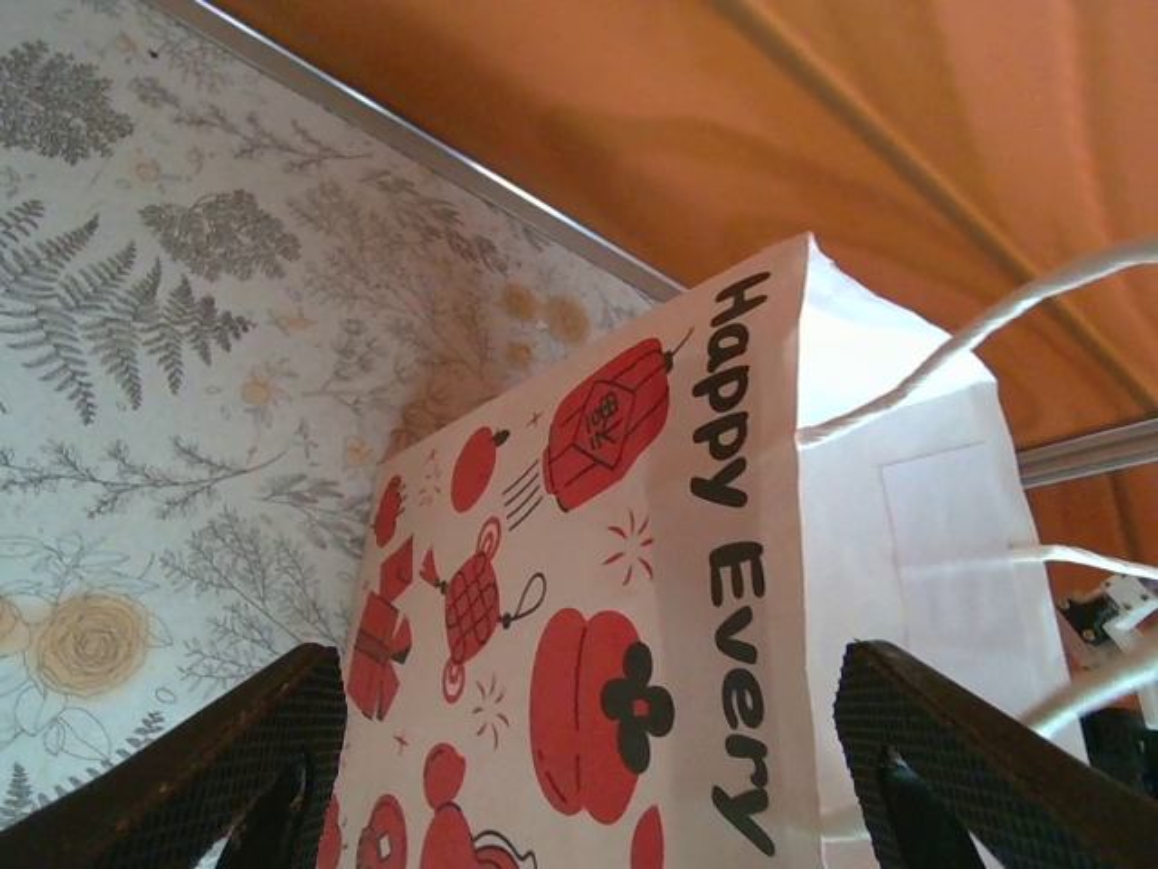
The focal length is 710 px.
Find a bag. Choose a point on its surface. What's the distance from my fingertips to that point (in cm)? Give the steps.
Where the fingertips would meet: pixel (592, 675), depth ≈ 9.6 cm
Bag: pixel (616, 598), depth ≈ 19.2 cm
Ahead = object depth - fingertip depth = 19.2 - 9.6 = 9.6 cm
Right of the fingertips ≈ 0.8 cm
Down from the fingertips ≈ 1.2 cm
Straight-line distance = √(ahead² + right² + down²) = √(9.6² + 0.8² + 1.2²) = 9.7 cm
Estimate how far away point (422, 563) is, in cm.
29.2
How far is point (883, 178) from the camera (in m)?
0.502
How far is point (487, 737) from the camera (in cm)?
22.2
